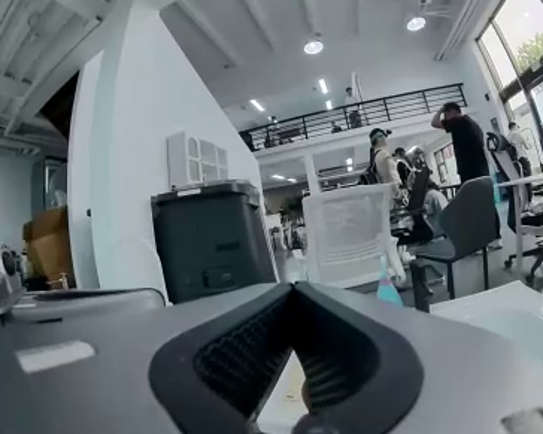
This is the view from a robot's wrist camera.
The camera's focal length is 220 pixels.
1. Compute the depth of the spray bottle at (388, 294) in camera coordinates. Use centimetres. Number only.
55.2
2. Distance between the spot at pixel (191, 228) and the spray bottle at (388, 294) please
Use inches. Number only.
37.2
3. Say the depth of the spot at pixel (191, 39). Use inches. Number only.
180.8
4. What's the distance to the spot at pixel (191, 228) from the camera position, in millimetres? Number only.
1153
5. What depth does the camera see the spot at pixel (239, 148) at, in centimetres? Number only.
423.4
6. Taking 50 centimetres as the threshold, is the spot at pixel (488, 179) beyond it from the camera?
yes
